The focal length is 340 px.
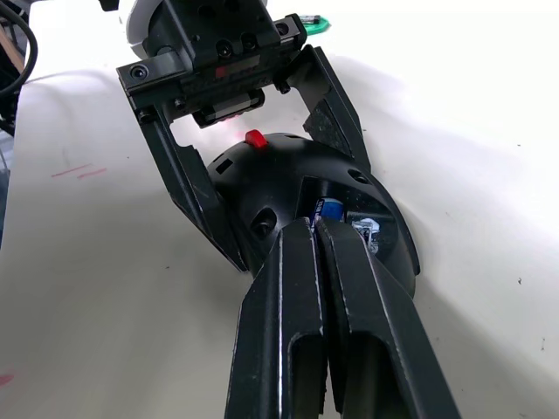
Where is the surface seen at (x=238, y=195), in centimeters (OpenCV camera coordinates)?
(-1.6, -0.3, 13.7)

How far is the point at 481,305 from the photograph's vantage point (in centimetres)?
12.6

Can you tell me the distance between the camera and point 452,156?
7.32 inches

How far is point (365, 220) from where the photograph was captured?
0.125m

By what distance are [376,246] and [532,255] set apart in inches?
2.80

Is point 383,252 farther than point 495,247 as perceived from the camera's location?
No

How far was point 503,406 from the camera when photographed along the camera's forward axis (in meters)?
0.102

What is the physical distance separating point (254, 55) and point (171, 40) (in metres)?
0.032

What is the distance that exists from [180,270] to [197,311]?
2.2cm

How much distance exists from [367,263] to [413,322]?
1.4cm

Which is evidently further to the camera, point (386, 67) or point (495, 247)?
point (386, 67)

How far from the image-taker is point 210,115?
0.164 meters

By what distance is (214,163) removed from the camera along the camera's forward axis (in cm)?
16.1

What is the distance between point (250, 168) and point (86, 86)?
9.19 inches

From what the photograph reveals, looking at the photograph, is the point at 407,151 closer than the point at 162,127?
No

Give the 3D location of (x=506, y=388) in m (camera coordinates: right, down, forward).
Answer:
(0.069, 0.056, 0.105)

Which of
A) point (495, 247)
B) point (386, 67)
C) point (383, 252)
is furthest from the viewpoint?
point (386, 67)

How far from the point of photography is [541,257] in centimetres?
13.7

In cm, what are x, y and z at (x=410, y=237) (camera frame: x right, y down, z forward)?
(4.9, 1.2, 12.9)

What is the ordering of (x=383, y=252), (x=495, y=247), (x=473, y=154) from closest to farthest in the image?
(x=383, y=252), (x=495, y=247), (x=473, y=154)

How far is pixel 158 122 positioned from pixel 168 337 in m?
0.080

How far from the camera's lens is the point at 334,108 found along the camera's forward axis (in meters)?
0.158

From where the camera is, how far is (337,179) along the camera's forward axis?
5.19 inches
